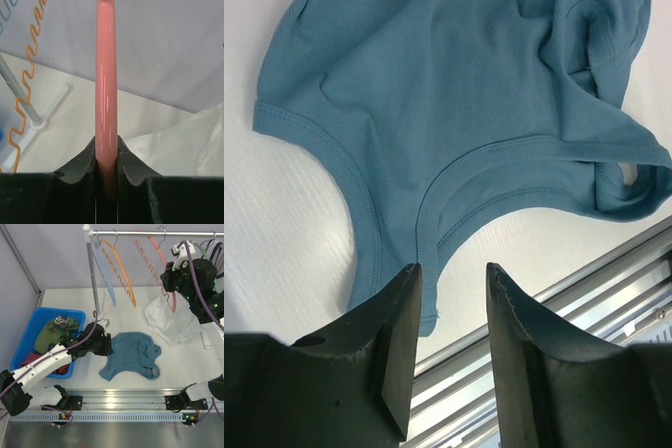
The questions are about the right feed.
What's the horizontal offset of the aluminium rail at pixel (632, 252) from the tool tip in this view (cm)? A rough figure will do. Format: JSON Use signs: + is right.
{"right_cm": 19}
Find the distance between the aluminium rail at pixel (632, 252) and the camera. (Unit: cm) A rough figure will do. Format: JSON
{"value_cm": 39}
